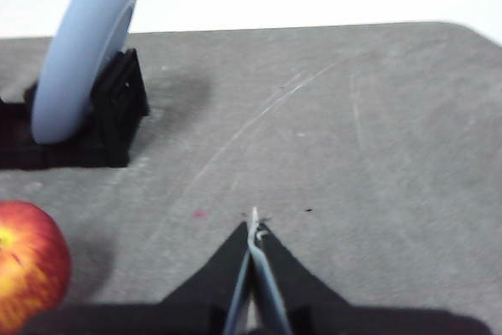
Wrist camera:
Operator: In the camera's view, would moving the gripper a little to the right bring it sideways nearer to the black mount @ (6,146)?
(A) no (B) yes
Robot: A
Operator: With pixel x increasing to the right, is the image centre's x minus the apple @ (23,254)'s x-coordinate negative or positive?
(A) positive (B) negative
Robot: A
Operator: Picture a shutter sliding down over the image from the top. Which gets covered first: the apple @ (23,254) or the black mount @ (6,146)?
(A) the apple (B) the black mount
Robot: B
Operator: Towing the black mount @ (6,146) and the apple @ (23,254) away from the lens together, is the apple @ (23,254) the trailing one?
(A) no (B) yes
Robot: B
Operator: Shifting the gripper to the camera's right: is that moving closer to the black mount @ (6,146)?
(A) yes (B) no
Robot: B
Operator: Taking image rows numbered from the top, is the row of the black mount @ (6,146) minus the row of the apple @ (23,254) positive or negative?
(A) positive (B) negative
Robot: B
